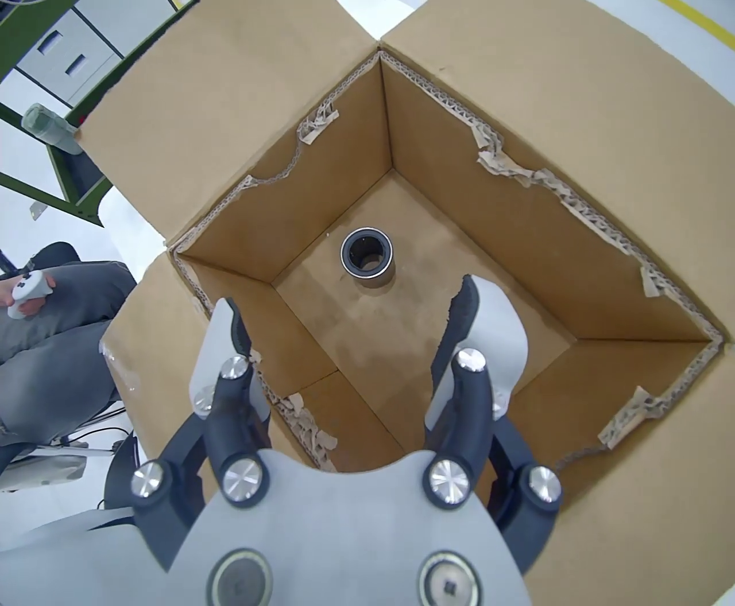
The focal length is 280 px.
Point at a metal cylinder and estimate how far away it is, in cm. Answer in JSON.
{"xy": [366, 253], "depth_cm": 29.6}
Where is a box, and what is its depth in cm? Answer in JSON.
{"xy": [529, 146], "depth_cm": 16.1}
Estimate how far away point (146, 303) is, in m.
0.212
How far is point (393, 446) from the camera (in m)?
0.279
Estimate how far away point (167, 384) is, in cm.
19.9
